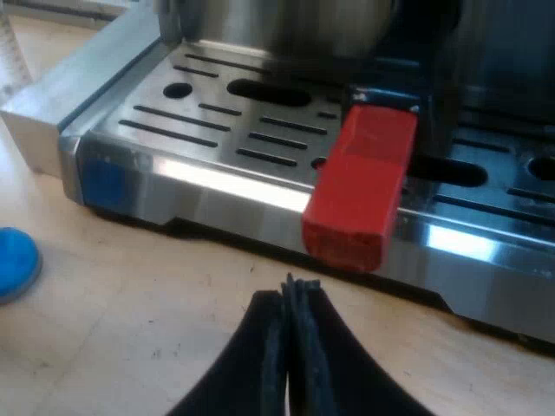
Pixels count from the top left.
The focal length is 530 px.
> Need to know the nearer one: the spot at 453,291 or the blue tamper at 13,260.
the spot at 453,291
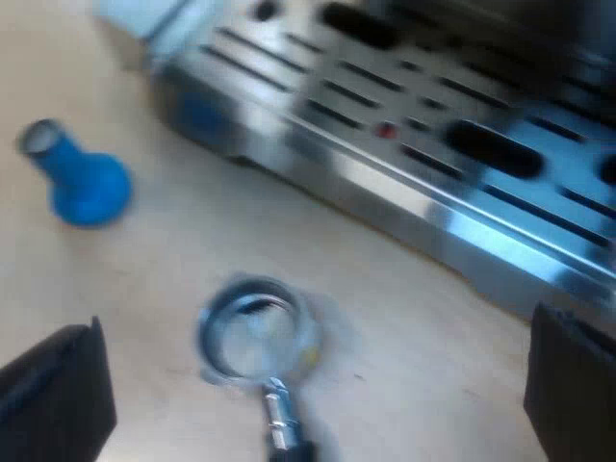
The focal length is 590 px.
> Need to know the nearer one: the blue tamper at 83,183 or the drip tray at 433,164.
the drip tray
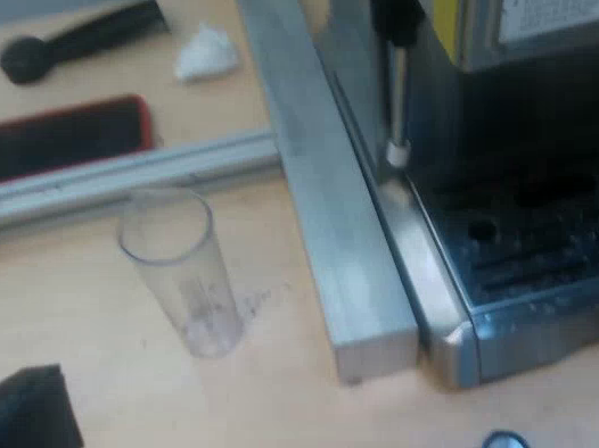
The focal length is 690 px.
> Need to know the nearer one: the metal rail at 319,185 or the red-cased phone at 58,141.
the metal rail
